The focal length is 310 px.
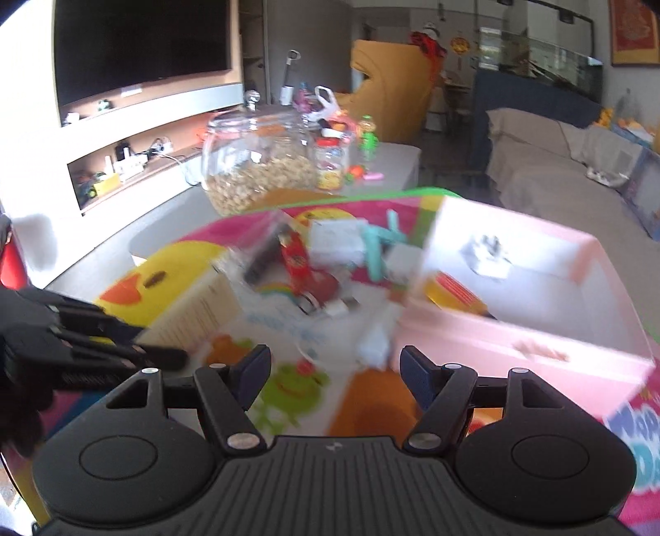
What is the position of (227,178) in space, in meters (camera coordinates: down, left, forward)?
(-0.215, 0.231, 0.612)

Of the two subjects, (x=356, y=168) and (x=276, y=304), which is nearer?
(x=276, y=304)

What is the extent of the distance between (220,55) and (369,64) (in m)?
1.39

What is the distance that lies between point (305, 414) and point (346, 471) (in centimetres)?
15.8

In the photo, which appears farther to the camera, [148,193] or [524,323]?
[148,193]

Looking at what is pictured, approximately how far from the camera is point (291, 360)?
9.10 inches

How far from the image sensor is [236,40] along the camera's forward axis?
2.00m

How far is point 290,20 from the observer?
100.07 inches

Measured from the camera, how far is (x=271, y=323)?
26.3cm

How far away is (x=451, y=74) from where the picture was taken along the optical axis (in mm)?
3400

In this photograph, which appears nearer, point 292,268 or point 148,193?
point 292,268

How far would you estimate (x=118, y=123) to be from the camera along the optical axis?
1438mm

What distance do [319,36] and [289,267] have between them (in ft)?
13.67

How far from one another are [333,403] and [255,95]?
2.134 feet

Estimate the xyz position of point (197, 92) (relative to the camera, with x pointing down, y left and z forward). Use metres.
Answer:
(-1.451, 1.068, 1.913)

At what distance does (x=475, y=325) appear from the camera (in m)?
0.17

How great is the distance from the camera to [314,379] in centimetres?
21.7

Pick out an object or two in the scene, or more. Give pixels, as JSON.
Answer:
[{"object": "pink box", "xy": [536, 330]}]
